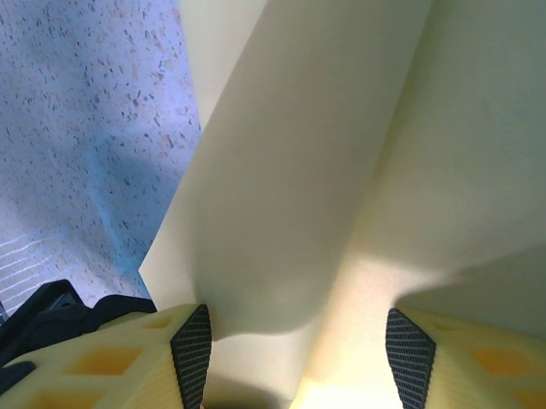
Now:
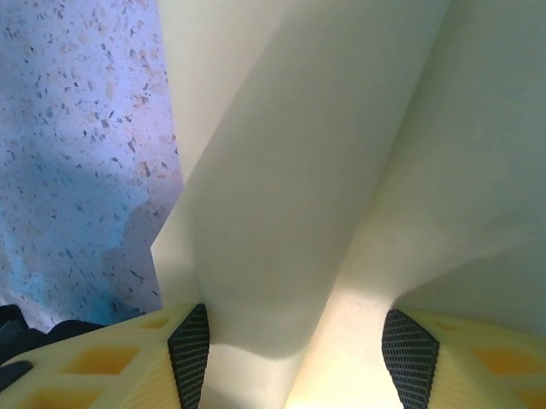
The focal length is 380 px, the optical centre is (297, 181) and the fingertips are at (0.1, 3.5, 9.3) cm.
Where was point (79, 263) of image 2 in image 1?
[133, 233]
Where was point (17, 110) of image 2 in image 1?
[76, 100]
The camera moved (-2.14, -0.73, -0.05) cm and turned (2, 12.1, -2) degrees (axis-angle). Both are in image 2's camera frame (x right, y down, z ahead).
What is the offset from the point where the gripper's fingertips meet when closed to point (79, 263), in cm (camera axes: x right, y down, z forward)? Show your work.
Same point in image 1: (133, 233)
Lens distortion: small
Without the rotation = (133, 233) rotated by (-2, -12.1, 2) degrees = (23, 246)
Disparity in x = 23 − 79 = -56 px
Pixels from centre = 23 − 297 = -274 px
Depth = (focal length × move right − pixels from centre × move ahead) / disparity = (380 × (-2.14) − (-274) × (-0.05)) / (-56) = (-813.2 − 13.7) / (-56) = -826.9 / (-56) = 14.8 cm
Right of the camera = (x − centre x) × depth / focal length = (79 − 297) × 14.8 / 380 = -8.5 cm
Down from the camera = (y − centre y) × depth / focal length = (263 − 181) × 14.8 / 380 = 3.2 cm
Offset = (right, down, depth) − fingertips = (-8.5, 3.2, 14.8) − (0.1, 3.5, 9.3) = (-8.6, -0.3, 5.5) cm
Between the fingers? no
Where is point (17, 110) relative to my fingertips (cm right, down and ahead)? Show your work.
Same point in image 1: (76, 100)
Lens distortion: small
Without the rotation = (76, 100) rotated by (-2, -12.1, 2) degrees = (-43, 91)
Disparity in x = -43 − 17 = -60 px
Pixels from centre = -43 − 297 = -340 px
Depth = (focal length × move right − pixels from centre × move ahead) / disparity = (380 × (-2.14) − (-340) × (-0.05)) / (-60) = (-813.2 − 17) / (-60) = -830.2 / (-60) = 13.8 cm
Right of the camera = (x − centre x) × depth / focal length = (17 − 297) × 13.8 / 380 = -10.2 cm
Down from the camera = (y − centre y) × depth / focal length = (110 − 181) × 13.8 / 380 = -2.6 cm
Offset = (right, down, depth) − fingertips = (-10.2, -2.6, 13.8) − (0.1, 3.5, 9.3) = (-10.3, -6.1, 4.5) cm
Between the fingers? no
